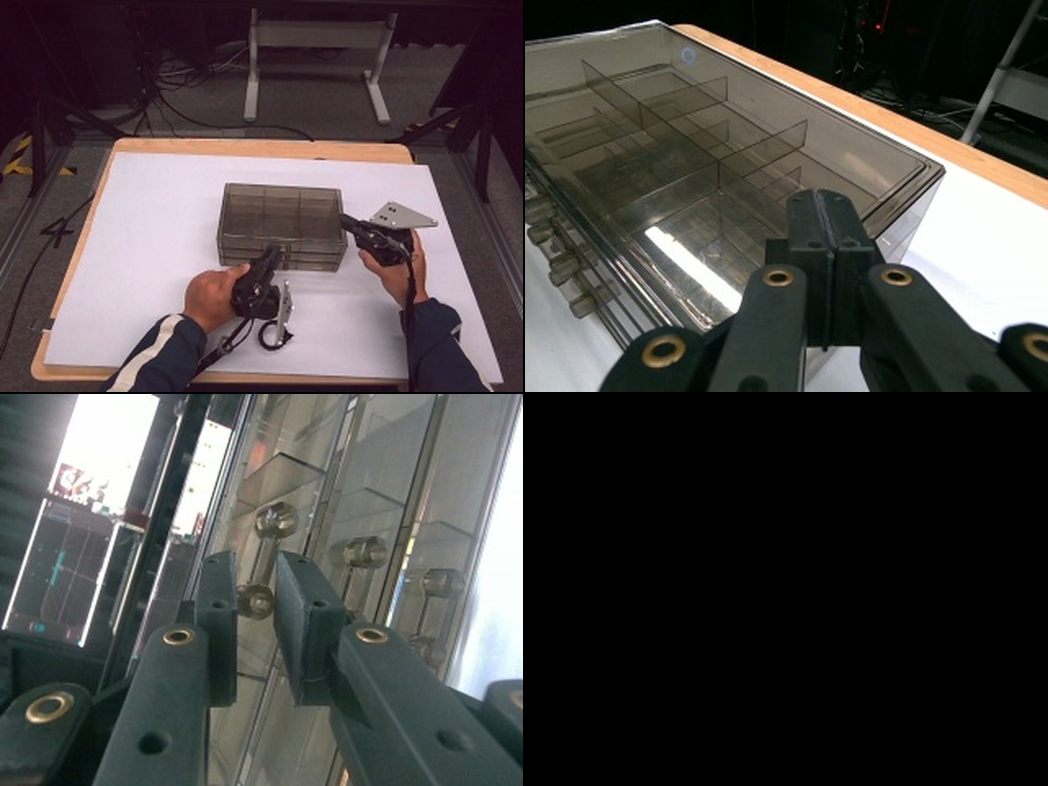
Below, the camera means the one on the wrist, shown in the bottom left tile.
Q: what depth is the spot at (446,427) at
(Unit: centimetres) Format: JSON
A: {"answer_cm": 13.4}
Q: what depth is the spot at (155,440) at
(Unit: centimetres) Format: JSON
A: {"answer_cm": 141.3}
Q: what depth is the spot at (36,626) at
(Unit: centimetres) Format: JSON
A: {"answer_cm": 133.9}
Q: what depth is the spot at (437,476) at
(Unit: centimetres) Format: JSON
A: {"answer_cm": 13.4}
Q: what depth is the spot at (363,547) at
(Unit: centimetres) Format: JSON
A: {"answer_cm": 11.8}
Q: what depth is the spot at (93,551) at
(Unit: centimetres) Format: JSON
A: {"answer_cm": 136.6}
Q: What's the depth to the spot at (69,694)? (Unit: centimetres) Format: JSON
A: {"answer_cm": 5.8}
Q: How far is the spot at (437,476) located from the spot at (36,626)? (Unit: centimetres) Format: JSON
A: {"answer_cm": 155.7}
